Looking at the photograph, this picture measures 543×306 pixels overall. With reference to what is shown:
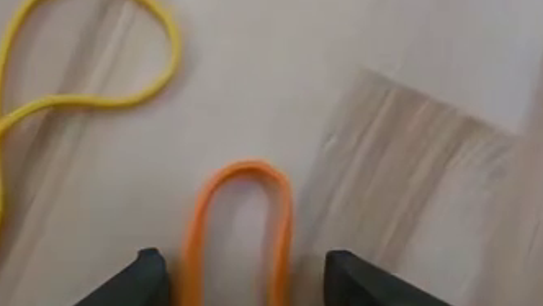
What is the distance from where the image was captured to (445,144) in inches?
4.94

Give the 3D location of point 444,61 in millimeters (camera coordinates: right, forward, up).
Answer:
(39, 129, 21)

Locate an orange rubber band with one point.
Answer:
[236,292]

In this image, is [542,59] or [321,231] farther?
[542,59]

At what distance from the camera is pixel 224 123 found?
11.4 cm

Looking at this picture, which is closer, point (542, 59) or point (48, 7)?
point (48, 7)

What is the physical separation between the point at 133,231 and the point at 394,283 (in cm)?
5.1

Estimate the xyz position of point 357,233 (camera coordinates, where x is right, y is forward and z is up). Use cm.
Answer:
(1.8, 11.6, -1.7)

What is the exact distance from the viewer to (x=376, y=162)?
0.396 feet

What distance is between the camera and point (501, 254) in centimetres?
12.4

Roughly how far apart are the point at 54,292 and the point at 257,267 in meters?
0.041

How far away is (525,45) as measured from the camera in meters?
0.135

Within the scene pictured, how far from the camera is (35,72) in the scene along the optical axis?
0.106 m

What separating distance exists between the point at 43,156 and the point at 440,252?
0.087 m

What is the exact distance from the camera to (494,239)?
0.124 metres

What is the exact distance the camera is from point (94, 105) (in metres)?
0.107

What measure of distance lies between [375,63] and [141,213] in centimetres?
6.2
